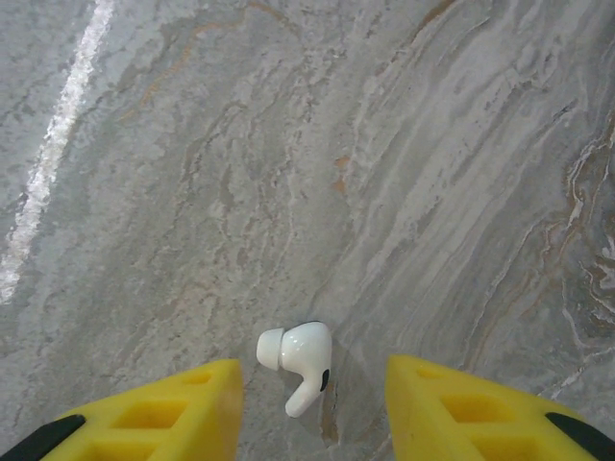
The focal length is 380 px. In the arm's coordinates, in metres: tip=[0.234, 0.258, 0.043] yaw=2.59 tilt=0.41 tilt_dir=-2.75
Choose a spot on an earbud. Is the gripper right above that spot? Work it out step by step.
Earbud: at (300, 350)
Spot straight below the gripper: (294, 336)
Error right in the picture ~ 0.001 m
Error up in the picture ~ -0.004 m
Picture right, in the arm's axes = (cos(yaw), sin(yaw)) = (cos(2.59), sin(2.59)) = (-0.852, 0.524)
Picture up, in the arm's axes = (-sin(yaw), cos(yaw)) = (-0.524, -0.852)
Move = error right * picture right + error up * picture up = 0.001 * (-0.852, 0.524) + (-0.004) * (-0.524, -0.852) = (0.001, 0.004) m
New position = tip + move = (0.234, 0.258) + (0.001, 0.004) = (0.235, 0.262) m
Distance to move = sqrt(0.001**2 + 0.004**2) = 0.004 m
Lined up (within 0.02 m)? 0.004 < 0.02, so yes
